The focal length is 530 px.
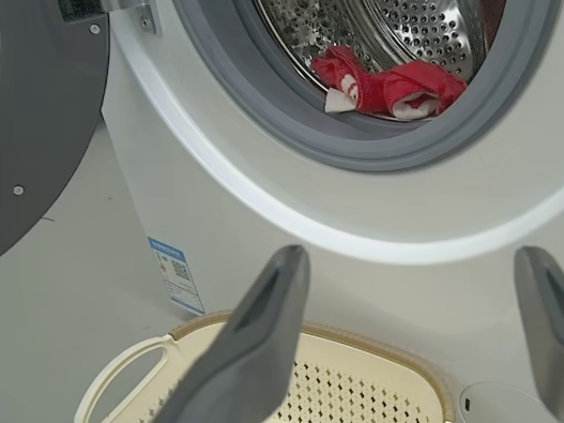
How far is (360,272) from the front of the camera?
0.445 metres

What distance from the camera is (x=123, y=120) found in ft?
1.814

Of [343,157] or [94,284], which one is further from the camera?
[94,284]

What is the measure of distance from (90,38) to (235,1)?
0.396ft

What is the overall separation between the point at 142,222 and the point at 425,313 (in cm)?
35.0

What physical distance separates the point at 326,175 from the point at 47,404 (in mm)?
428

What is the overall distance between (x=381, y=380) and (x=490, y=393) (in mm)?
95

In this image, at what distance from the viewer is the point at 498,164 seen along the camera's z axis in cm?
33.2

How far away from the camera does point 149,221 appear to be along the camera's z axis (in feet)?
2.047

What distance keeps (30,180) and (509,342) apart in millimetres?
391

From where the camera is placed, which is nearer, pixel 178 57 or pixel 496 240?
pixel 496 240

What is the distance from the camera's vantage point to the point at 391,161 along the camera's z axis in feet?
1.262

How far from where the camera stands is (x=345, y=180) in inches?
16.99

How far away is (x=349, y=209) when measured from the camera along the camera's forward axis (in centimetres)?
44.3

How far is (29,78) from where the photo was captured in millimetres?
423

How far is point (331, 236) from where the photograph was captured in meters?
0.460

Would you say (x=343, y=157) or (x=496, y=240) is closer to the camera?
(x=496, y=240)

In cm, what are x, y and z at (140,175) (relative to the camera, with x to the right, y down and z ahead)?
(-14.3, -3.8, 58.5)

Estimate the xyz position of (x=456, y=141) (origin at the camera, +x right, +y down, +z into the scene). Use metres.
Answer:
(0.116, -0.047, 0.340)

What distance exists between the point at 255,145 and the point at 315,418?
0.900 ft

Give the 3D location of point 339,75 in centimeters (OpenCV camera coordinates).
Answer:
(5.1, -12.1, 46.9)

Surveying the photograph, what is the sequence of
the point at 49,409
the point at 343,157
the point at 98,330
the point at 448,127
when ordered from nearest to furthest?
the point at 448,127
the point at 343,157
the point at 49,409
the point at 98,330

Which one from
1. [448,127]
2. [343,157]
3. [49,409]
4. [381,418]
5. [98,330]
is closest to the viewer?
[448,127]
